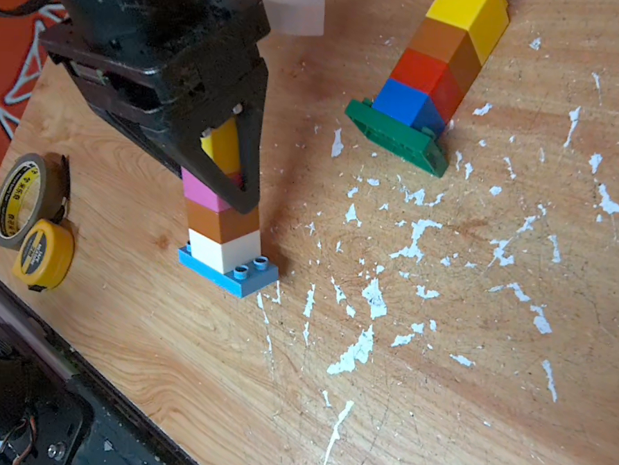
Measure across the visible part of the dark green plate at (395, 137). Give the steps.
Actual span ≈ 6.9 cm
Edge pixels: (346, 108), (447, 162)
Span in pixels = sqrt((447 - 346)^2 + (162 - 108)^2) = 115 px
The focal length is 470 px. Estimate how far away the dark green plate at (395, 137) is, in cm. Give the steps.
Distance from the camera = focal length * actual span / span in pixels = 470 * 6.9 / 115 = 28.2 cm
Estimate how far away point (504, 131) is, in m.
0.27
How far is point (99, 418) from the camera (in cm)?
38.7
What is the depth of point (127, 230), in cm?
41.8
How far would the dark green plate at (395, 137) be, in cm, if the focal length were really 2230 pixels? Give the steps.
Distance from the camera = focal length * actual span / span in pixels = 2230 * 6.9 / 115 = 133.8 cm
